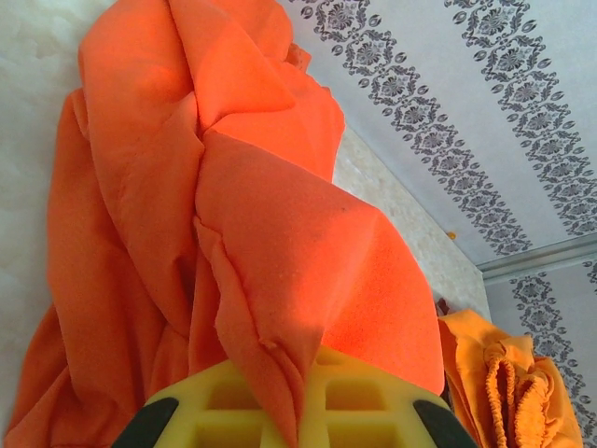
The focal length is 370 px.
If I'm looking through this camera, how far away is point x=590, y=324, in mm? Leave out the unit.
655
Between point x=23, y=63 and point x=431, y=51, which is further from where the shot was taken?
point x=431, y=51
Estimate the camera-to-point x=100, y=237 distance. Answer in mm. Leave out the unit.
182
